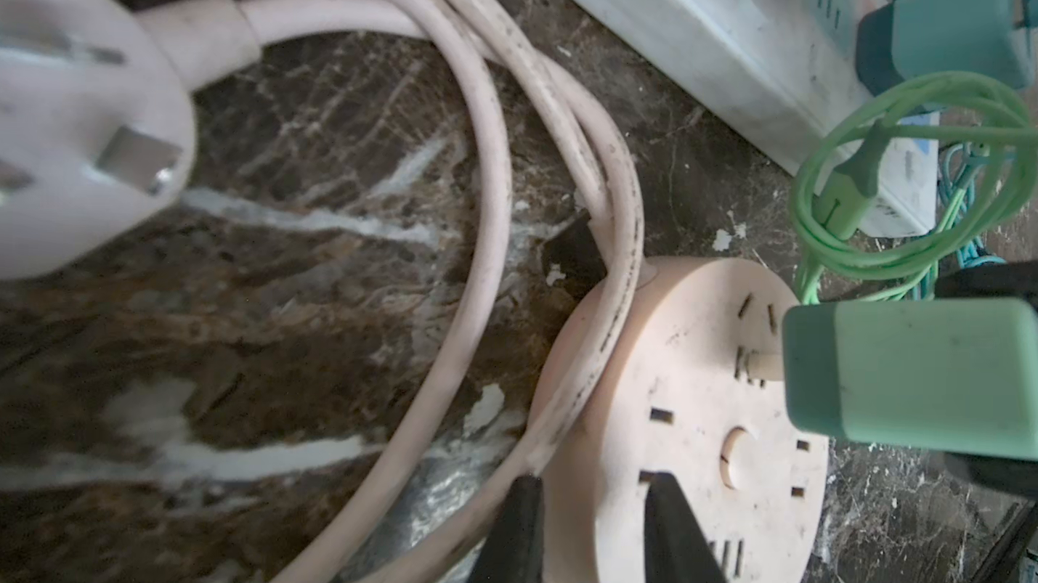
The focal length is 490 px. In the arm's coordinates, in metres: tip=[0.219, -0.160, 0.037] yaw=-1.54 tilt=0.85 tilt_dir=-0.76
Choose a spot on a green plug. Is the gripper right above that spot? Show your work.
Green plug: at (919, 376)
Where the gripper would land: (560, 493)
Gap right in the image ~ 0.045 m
Gap up in the image ~ 0.024 m
Image right, in the arm's axes = (cos(yaw), sin(yaw)) = (cos(-1.54), sin(-1.54)) = (0.031, -1.000)
Image up, in the arm's axes = (-sin(yaw), cos(yaw)) = (1.000, 0.031)
Move = gap right * image right + gap up * image up = 0.045 * (0.031, -1.000) + 0.024 * (1.000, 0.031) = (0.025, -0.044) m
Target = tip + move = (0.219, -0.160) + (0.025, -0.044) = (0.244, -0.204) m
Length of the move = sqrt(0.025**2 + (-0.044)**2) = 0.051 m
Lined up (within 0.02 m)? 0.051 >= 0.02, so no
